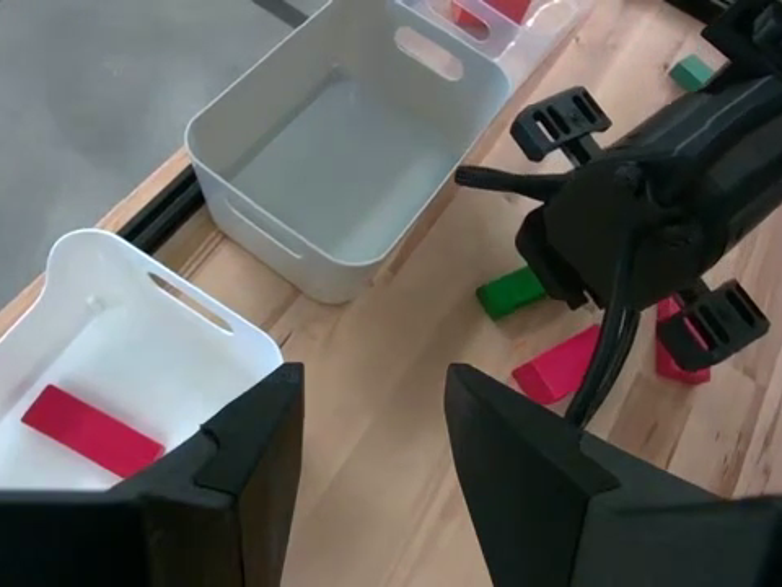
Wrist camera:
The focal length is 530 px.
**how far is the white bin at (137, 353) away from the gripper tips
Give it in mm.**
255

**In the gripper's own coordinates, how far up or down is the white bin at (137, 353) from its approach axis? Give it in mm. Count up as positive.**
-88

